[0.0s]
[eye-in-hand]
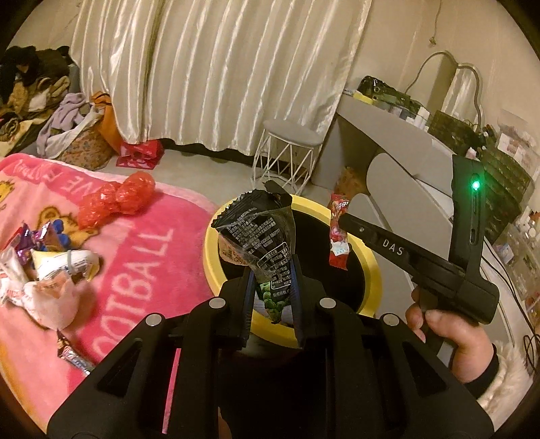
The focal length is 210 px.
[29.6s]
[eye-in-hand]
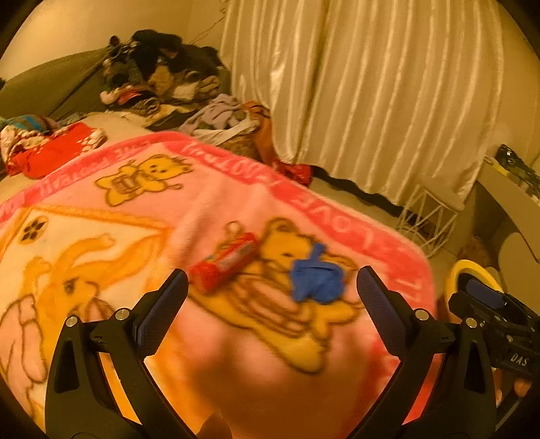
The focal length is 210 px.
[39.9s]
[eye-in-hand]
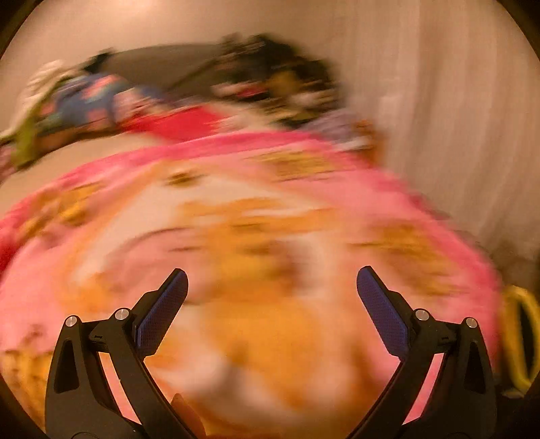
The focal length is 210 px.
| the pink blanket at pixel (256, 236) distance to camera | 287 mm |
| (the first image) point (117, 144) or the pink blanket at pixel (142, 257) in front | the pink blanket at pixel (142, 257) |
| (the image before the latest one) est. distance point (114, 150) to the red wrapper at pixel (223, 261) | 534 mm |
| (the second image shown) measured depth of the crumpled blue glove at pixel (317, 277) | 221 mm |
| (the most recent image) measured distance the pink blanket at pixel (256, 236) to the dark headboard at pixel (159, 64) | 1945 mm |
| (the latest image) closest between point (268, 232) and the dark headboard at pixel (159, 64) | point (268, 232) |
